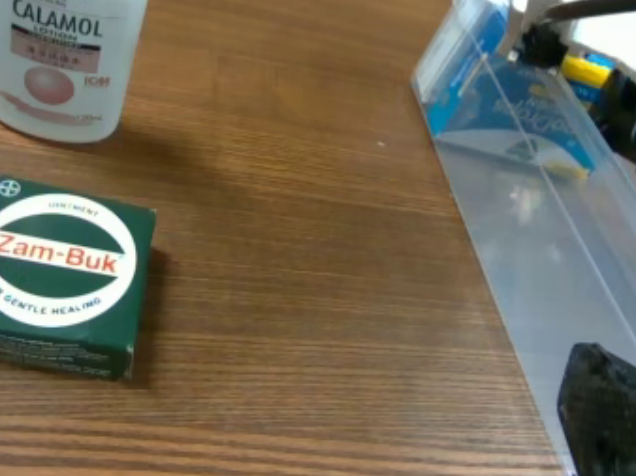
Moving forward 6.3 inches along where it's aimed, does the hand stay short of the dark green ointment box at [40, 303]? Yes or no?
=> no
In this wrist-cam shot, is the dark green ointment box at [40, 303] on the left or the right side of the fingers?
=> left
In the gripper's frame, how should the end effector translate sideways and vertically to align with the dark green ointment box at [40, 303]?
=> left 3.0 inches, down 2.5 inches
